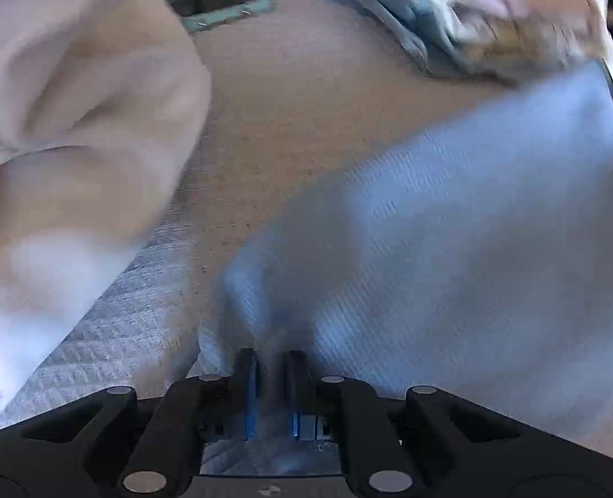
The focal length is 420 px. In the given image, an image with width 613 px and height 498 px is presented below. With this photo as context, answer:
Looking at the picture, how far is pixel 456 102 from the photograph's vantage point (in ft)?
0.74

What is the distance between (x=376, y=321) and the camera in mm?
144

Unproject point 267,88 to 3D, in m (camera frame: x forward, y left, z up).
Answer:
(0.220, 0.020, 0.090)

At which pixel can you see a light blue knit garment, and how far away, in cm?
(476,235), 16.0 cm

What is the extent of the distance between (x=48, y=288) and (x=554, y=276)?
0.20 m

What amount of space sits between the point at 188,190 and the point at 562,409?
19.5 centimetres

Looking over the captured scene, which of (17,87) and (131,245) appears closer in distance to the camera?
(17,87)

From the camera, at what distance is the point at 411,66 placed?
0.758 feet

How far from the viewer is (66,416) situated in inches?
2.84

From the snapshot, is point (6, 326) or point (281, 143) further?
point (281, 143)

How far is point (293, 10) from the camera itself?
10.12 inches

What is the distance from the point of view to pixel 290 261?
15.3cm

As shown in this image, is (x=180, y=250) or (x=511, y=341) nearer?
(x=511, y=341)

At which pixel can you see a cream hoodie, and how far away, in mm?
(1, 112), 106 mm

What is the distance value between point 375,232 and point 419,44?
0.13 meters

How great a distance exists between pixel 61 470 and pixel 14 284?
3.75 inches

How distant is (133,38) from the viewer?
15.6 cm

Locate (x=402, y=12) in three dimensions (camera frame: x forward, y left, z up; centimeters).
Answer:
(21.2, -5.9, 13.7)

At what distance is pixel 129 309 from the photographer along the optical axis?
163 millimetres
